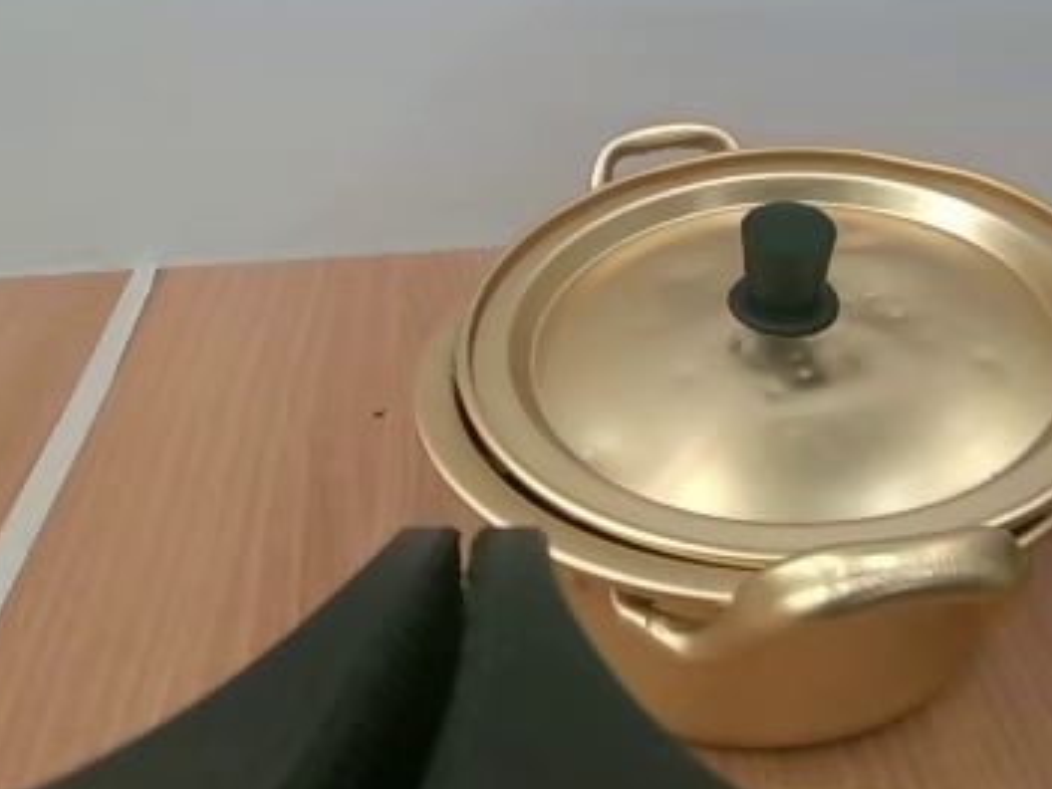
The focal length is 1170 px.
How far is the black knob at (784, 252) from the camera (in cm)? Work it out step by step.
Real size ≈ 3.2 cm
Endpoints: (784, 204), (784, 336)
Size in pixels = 336 - 204 = 132 px
Depth = focal length · real size / size in pixels = 1170 · 3.2 / 132 = 28.4 cm
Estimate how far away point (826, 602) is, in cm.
19.3
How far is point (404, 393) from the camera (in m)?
0.404
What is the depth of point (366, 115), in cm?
46.0
